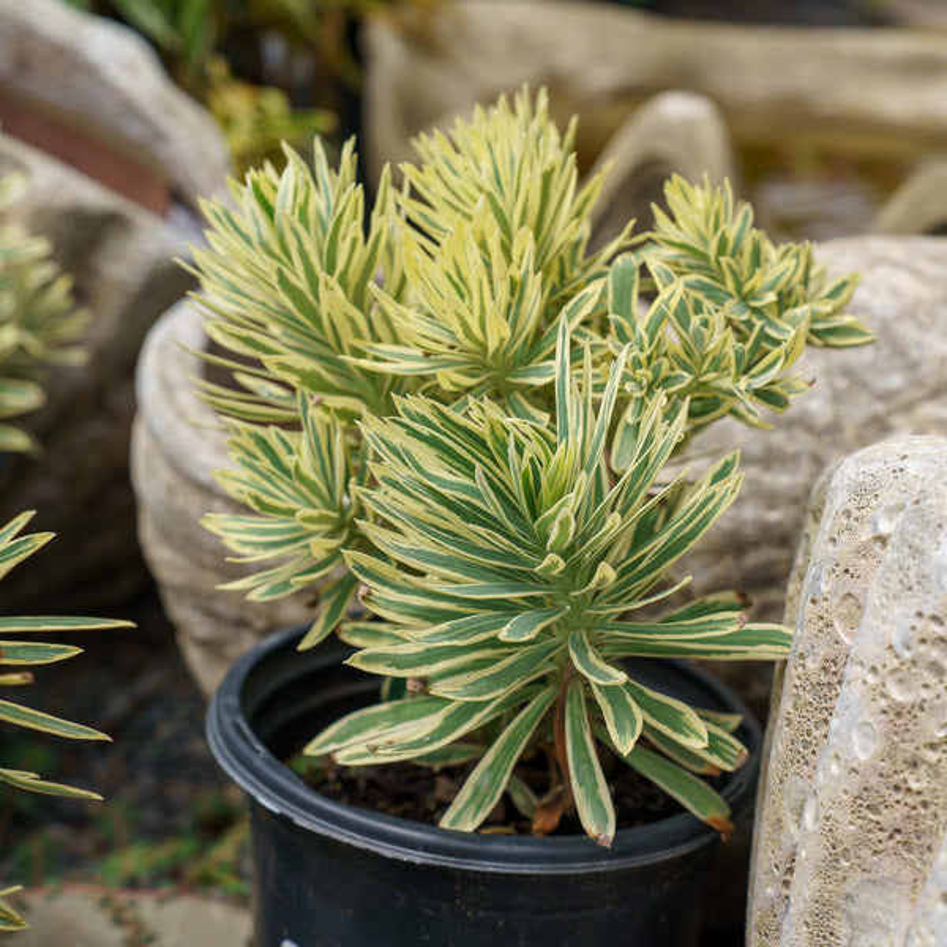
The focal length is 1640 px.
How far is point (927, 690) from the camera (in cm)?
45.0
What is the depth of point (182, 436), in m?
0.730
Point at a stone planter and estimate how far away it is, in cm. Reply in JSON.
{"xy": [185, 499], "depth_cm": 73.5}
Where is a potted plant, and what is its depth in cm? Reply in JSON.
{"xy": [491, 521], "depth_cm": 50.3}
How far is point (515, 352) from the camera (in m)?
0.537
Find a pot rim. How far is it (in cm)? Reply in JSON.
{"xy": [434, 840], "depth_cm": 52.0}
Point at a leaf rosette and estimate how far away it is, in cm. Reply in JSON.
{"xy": [539, 597], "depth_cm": 51.5}
